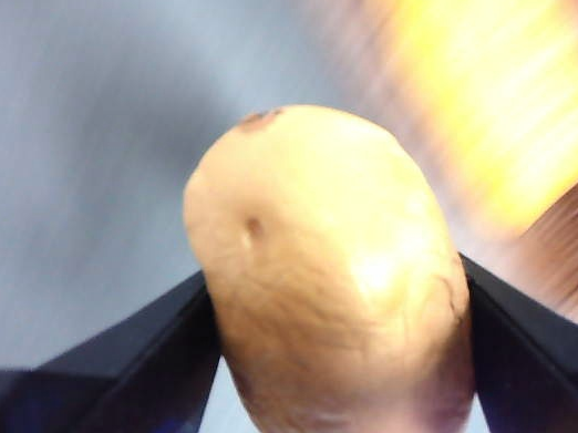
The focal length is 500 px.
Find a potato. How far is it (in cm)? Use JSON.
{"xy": [322, 245], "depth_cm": 9.8}
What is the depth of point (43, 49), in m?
0.339
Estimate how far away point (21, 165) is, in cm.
30.8
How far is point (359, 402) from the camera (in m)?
0.108
